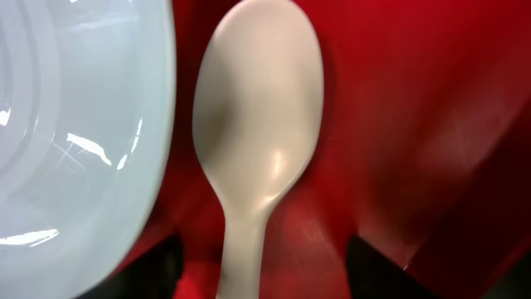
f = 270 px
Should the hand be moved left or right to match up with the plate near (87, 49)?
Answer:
left
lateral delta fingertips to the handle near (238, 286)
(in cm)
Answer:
left by 0.8
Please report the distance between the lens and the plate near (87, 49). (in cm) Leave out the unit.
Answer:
7.0
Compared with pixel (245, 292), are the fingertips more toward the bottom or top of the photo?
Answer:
top
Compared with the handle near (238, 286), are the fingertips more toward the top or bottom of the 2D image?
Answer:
top
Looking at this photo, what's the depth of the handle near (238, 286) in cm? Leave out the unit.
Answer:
8.8
